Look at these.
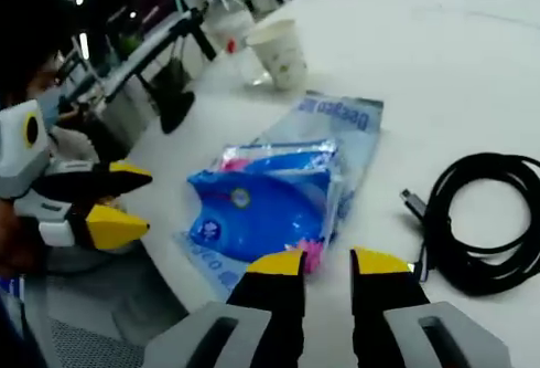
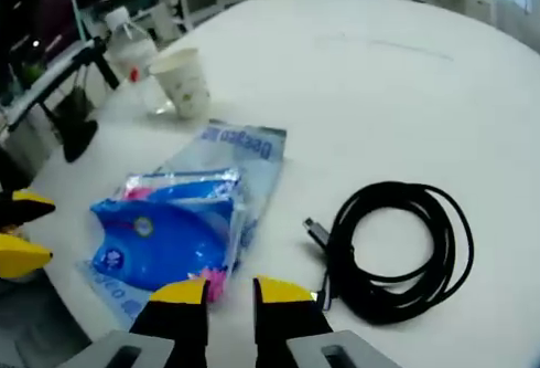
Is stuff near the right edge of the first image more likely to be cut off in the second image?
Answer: No
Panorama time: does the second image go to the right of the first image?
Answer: Yes
